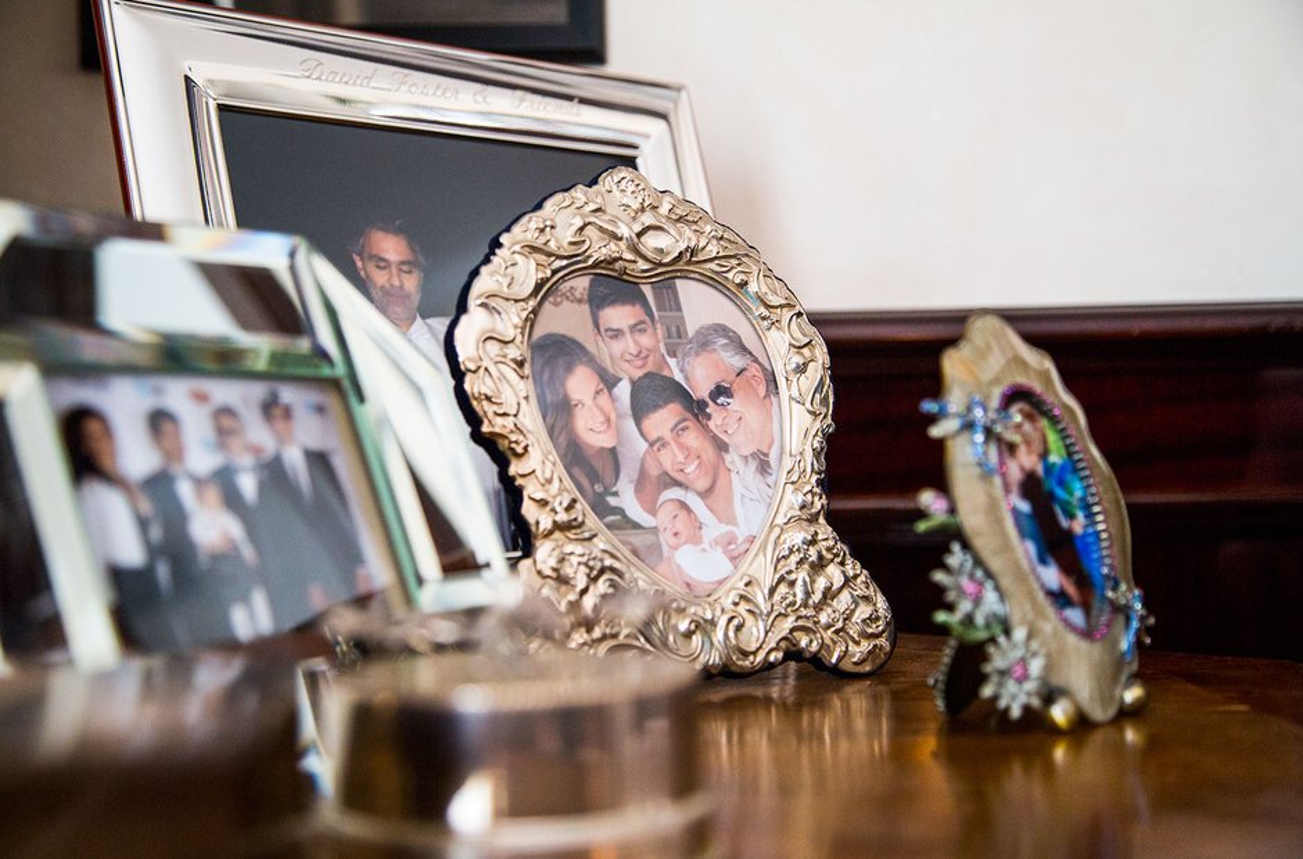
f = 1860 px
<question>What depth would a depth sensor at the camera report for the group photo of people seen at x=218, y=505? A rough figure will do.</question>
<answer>Estimated at 69 cm.</answer>
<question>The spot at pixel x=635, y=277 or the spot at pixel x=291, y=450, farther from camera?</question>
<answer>The spot at pixel x=635, y=277 is the farther one.</answer>
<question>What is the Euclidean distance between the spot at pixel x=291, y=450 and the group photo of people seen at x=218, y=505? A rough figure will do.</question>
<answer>approx 4 cm</answer>
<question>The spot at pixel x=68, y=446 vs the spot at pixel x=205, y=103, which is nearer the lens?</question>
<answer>The spot at pixel x=68, y=446 is closest.</answer>
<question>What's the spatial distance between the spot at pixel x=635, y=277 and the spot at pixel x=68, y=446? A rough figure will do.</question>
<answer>Just about 32 cm.</answer>
